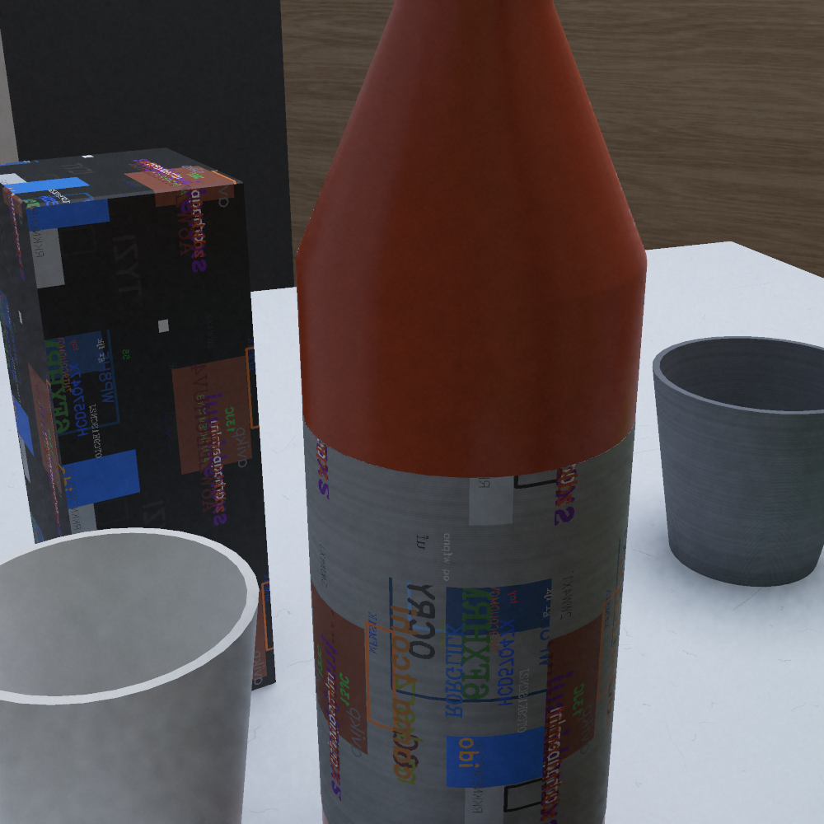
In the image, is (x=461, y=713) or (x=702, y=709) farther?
(x=702, y=709)

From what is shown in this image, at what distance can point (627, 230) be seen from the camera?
0.23m

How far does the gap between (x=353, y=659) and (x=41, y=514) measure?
0.596 feet

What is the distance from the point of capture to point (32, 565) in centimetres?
31.0

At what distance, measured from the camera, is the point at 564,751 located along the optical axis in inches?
10.23

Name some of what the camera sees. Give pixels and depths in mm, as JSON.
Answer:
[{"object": "cup", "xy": [742, 456], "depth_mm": 440}]

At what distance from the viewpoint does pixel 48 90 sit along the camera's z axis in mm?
1450

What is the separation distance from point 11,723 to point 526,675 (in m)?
0.12

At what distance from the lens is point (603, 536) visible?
9.65 inches

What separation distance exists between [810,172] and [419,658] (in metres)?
2.46

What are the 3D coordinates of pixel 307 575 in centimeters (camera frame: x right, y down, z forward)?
(-4.4, 7.0, 48.1)

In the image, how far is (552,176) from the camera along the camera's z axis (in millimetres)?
215

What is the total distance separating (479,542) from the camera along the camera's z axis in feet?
0.76

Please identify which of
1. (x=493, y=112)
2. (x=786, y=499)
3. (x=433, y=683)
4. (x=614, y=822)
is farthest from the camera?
(x=786, y=499)

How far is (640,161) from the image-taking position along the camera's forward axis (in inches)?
104.66

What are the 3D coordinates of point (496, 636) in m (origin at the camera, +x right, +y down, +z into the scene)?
(0.018, 0.048, 0.240)

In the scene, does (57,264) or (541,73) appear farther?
(57,264)

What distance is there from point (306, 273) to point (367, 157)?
0.03 meters
